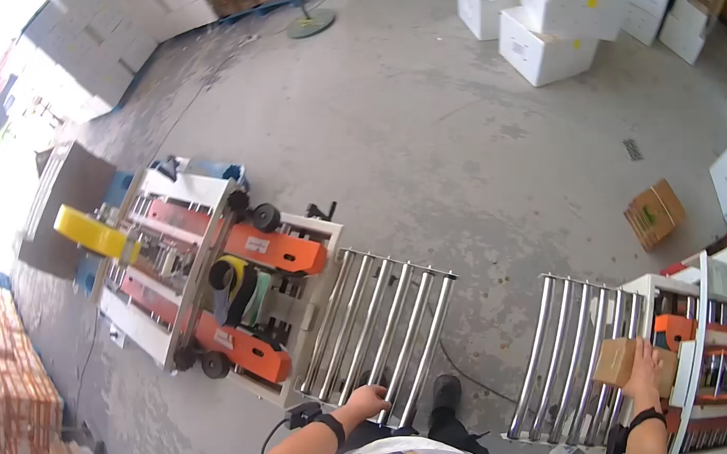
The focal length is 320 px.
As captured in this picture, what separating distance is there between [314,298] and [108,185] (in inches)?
86.98

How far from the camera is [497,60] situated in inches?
64.11

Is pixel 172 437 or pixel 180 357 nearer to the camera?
pixel 180 357

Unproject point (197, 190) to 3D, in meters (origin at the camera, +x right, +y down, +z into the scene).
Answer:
(-0.489, -0.111, 0.861)

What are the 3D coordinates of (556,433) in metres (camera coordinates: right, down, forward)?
(0.448, 0.472, 0.532)

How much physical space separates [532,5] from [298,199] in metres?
1.568

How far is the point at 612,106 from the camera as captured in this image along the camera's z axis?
4.421 feet

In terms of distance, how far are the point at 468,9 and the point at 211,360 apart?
7.411ft

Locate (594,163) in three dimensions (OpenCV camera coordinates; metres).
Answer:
(1.121, -0.324, 1.266)

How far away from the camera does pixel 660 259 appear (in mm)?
991

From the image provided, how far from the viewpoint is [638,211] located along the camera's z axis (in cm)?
102.8

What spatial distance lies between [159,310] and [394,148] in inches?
49.83

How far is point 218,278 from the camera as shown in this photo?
2.290 feet

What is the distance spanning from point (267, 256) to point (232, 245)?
11.0 centimetres

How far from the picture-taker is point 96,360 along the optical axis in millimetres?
1600

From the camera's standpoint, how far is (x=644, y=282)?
0.595 m

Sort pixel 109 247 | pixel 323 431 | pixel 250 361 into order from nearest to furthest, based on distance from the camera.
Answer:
pixel 323 431 < pixel 109 247 < pixel 250 361

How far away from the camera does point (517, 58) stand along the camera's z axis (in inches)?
58.83

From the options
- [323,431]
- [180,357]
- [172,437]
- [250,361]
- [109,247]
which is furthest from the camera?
[172,437]

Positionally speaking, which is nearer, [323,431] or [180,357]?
[323,431]

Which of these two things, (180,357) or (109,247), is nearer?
(109,247)

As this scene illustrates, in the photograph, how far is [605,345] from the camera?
55.2 centimetres

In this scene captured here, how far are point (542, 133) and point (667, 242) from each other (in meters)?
0.820
